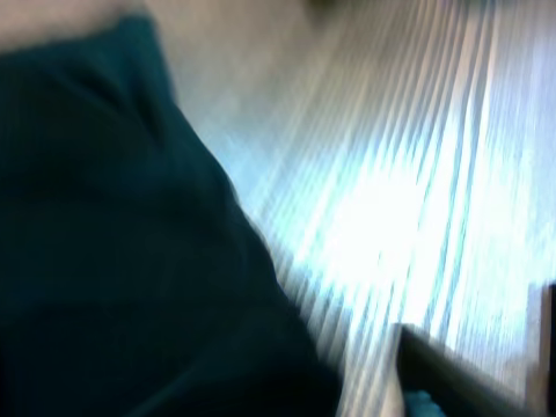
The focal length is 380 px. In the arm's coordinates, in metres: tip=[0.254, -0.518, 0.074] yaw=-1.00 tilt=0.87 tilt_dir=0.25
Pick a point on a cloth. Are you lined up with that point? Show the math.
Cloth: at (94, 305)
Spot straight below the gripper: (203, 344)
Gap right in the picture ≈ -0.044 m
Gap up in the picture ≈ 0.014 m
Picture right, in the arm's axes = (cos(yaw), sin(yaw)) = (cos(-1.00), sin(-1.00)) = (0.540, -0.841)
Picture up, in the arm's axes = (-sin(yaw), cos(yaw)) = (0.841, 0.540)
Move = gap right × picture right + gap up × picture up = -0.044 × (0.540, -0.841) + 0.014 × (0.841, 0.540) = (-0.012, 0.045) m
Target = tip + move = (0.254, -0.518) + (-0.012, 0.045) = (0.242, -0.473) m
Length of the move = √((-0.012)² + 0.045²) = 0.047 m
Lined up (within 0.02 m)? 0.047 ≥ 0.02, so no
